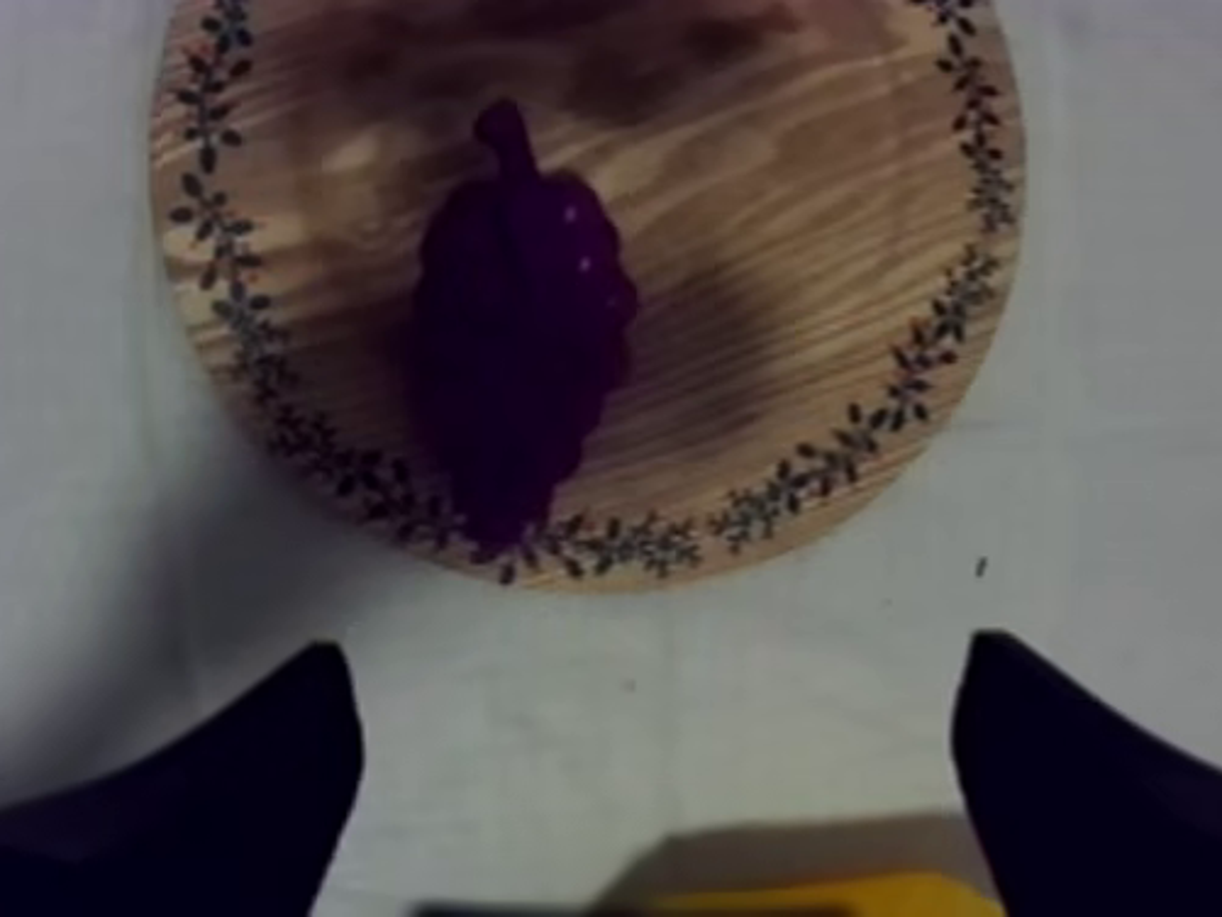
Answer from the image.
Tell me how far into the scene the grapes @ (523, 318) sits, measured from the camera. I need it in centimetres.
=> 25.3 centimetres.
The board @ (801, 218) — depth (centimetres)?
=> 31.4 centimetres.
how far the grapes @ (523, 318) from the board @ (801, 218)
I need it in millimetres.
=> 111 millimetres.
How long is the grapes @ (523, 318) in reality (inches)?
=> 4.4 inches.
